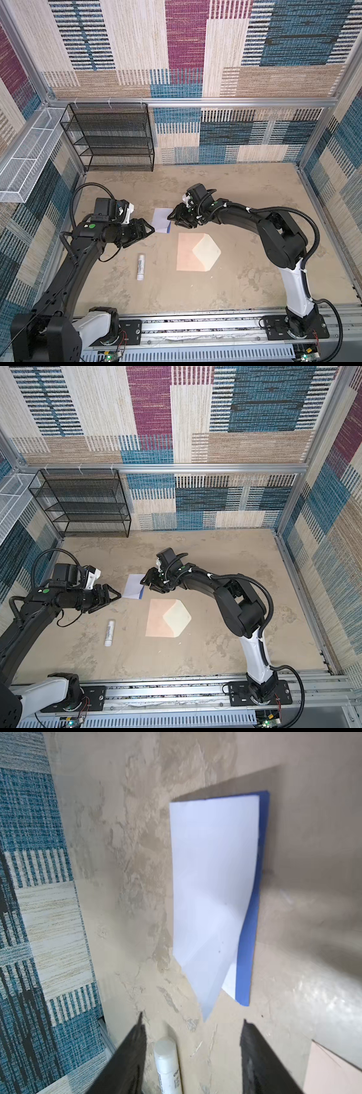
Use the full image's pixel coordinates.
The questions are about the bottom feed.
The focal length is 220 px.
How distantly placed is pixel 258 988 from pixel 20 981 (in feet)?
1.806

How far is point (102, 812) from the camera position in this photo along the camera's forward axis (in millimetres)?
271

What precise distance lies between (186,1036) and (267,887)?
181 millimetres

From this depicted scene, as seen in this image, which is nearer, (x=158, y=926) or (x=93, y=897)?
(x=158, y=926)

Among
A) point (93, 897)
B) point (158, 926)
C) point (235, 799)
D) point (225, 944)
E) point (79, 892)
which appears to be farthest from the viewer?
point (79, 892)

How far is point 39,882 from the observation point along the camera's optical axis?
1.616 ft

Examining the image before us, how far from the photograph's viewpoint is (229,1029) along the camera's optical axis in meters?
0.169

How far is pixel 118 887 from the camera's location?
285 mm

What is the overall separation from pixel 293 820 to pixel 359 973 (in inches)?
2.75

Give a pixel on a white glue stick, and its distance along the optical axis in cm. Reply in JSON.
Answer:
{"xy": [169, 1068], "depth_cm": 24.1}

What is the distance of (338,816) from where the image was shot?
0.084 m

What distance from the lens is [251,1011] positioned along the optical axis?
0.146 meters

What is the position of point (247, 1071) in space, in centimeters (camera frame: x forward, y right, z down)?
(8.4, 2.6, 5.9)

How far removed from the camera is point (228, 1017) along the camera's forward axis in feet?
0.547

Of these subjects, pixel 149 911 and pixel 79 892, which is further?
pixel 79 892

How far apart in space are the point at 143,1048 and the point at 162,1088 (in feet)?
0.696

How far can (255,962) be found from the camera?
0.438ft

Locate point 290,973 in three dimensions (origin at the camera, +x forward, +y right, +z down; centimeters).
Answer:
(11.6, 6.0, 3.1)
